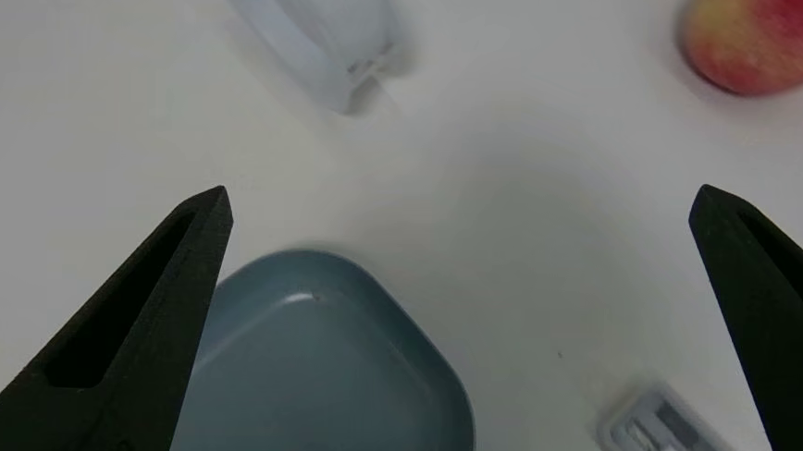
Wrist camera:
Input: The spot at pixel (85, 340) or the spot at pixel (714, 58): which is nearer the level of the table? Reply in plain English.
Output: Of the spot at pixel (85, 340) and the spot at pixel (714, 58), the spot at pixel (714, 58) is lower.
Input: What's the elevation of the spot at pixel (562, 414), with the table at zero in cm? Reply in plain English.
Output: The spot at pixel (562, 414) is 0.0cm above the table.
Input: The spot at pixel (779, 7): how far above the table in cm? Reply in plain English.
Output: Measured up from the table, the spot at pixel (779, 7) is at 5.8cm.
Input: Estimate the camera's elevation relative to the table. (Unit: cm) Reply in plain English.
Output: The camera is 27.5cm above the table.
